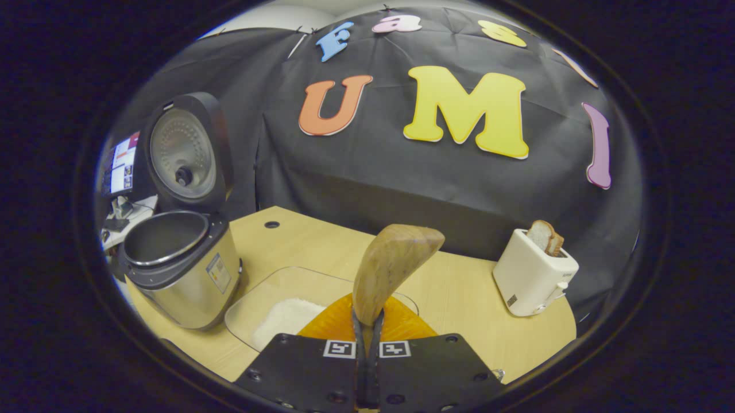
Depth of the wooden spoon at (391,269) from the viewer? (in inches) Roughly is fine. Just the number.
4
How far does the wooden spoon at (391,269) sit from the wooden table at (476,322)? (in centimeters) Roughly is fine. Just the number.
33
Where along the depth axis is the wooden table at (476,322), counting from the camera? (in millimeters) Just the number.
266
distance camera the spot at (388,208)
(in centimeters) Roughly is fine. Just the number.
59
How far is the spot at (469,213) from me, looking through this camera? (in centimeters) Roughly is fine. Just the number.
47
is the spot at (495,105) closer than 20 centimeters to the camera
no
